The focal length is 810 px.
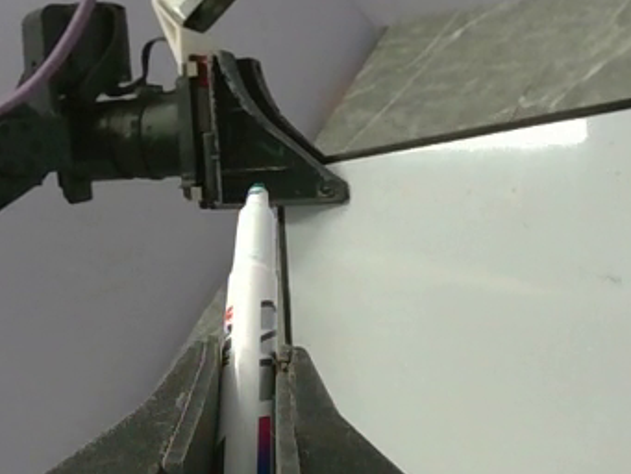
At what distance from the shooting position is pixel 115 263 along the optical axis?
88.9 cm

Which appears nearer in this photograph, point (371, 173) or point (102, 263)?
point (371, 173)

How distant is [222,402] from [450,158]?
1.304 feet

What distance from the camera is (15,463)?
83.8 centimetres

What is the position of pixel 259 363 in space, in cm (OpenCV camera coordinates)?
(-0.9, 2.1, 13.3)

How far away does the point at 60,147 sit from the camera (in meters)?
0.51

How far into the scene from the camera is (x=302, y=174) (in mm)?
515

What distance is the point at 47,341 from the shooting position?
847mm

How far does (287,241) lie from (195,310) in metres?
0.44

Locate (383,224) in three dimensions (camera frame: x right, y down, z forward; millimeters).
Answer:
(42, -7, 504)

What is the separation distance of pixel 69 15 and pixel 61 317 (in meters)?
0.41

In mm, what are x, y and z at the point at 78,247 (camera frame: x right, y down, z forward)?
(-258, 11, 860)

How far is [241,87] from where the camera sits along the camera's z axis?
0.52 metres

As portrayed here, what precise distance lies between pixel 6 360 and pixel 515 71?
60.5 centimetres

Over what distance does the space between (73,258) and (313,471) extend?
81.3 centimetres

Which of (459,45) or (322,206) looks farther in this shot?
(459,45)

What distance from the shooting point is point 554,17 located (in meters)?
0.85

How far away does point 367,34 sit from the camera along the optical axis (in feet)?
3.58

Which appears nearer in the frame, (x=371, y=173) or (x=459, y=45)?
(x=371, y=173)

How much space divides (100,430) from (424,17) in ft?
2.08

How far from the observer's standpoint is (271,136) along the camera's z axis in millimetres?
513
